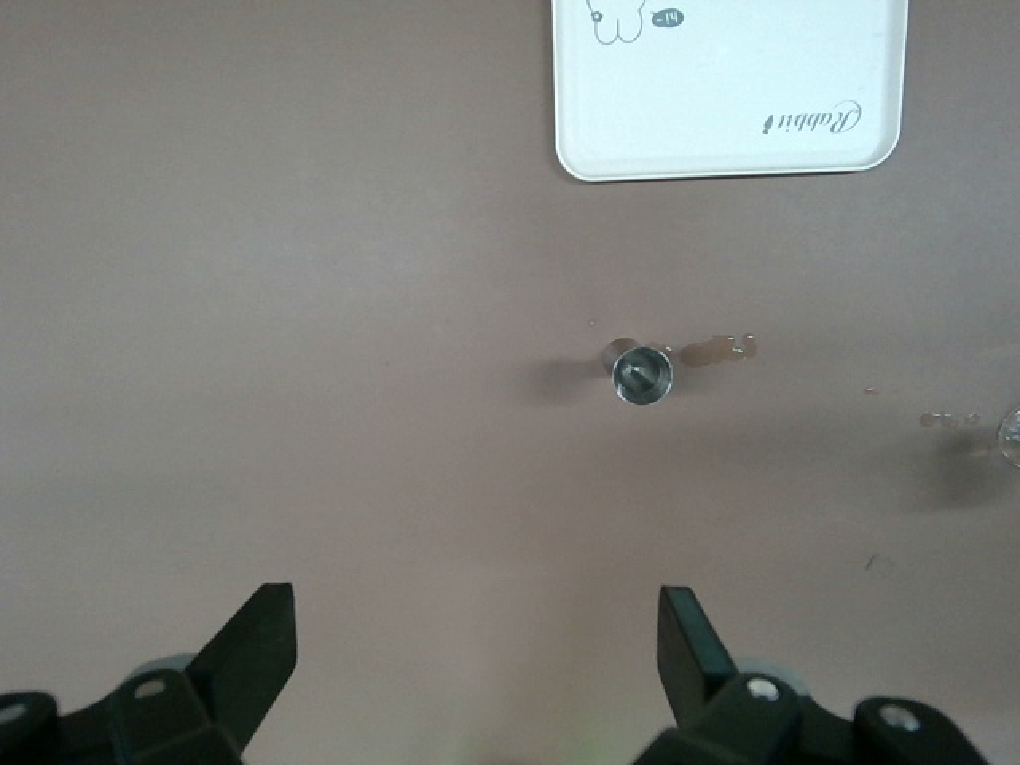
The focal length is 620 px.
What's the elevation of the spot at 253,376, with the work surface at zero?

0 mm

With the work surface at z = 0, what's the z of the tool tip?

452 mm

